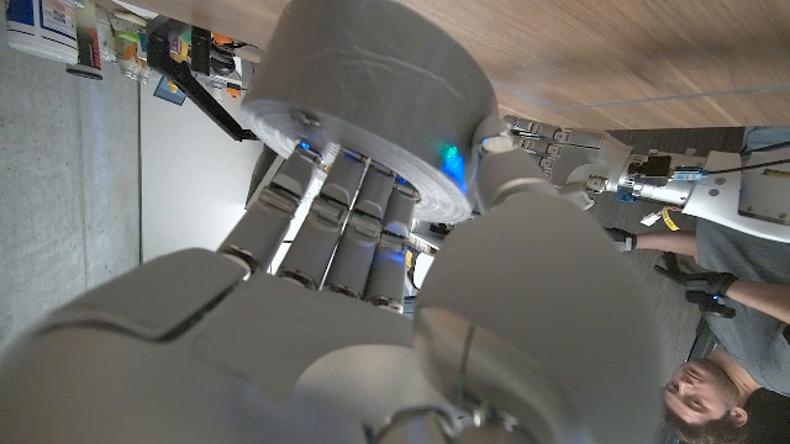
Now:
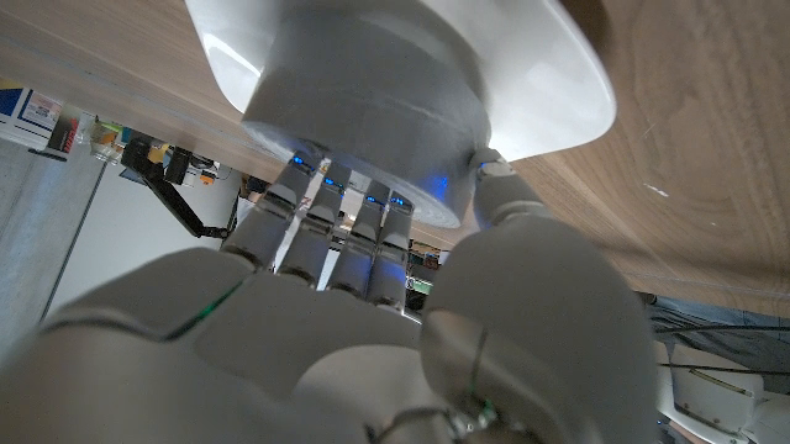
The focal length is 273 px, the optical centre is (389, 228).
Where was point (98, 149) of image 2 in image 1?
[125, 67]
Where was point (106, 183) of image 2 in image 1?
[146, 107]
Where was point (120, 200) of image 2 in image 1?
[163, 122]
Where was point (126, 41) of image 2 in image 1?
out of view
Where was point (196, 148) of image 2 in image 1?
[212, 21]
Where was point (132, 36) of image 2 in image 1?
out of view
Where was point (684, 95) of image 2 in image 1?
out of view
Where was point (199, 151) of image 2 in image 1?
[215, 25]
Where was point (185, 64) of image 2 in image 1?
out of view
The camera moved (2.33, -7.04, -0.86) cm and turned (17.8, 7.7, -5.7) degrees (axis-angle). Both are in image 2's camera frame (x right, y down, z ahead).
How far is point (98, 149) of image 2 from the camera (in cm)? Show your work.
In image 1: (125, 67)
Lens distortion: small, but non-square pixels can throw off triangulation
Depth by eye ≈ 109.3 cm
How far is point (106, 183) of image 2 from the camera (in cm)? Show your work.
In image 1: (146, 107)
Lens distortion: small, but non-square pixels can throw off triangulation
Depth by eye ≈ 179.4 cm
